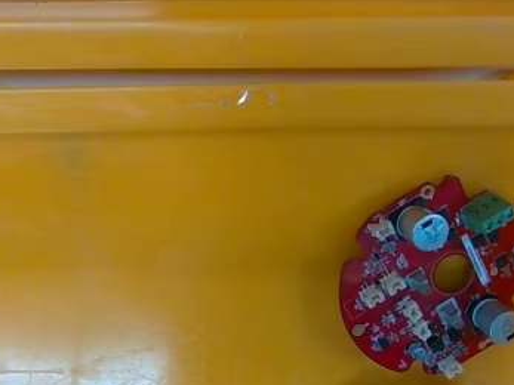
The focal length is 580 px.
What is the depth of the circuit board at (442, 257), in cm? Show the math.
Real size ≈ 8.9 cm
Edges: (382, 364), (478, 194)
Apparent size = √((478 − 382)² + (364 − 194)²) = 195 px
Depth = focal length × real size / apparent size = 580 × 8.9 / 195 = 26.5 cm
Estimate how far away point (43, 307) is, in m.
0.283
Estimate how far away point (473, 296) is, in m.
0.268
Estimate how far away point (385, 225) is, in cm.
24.8
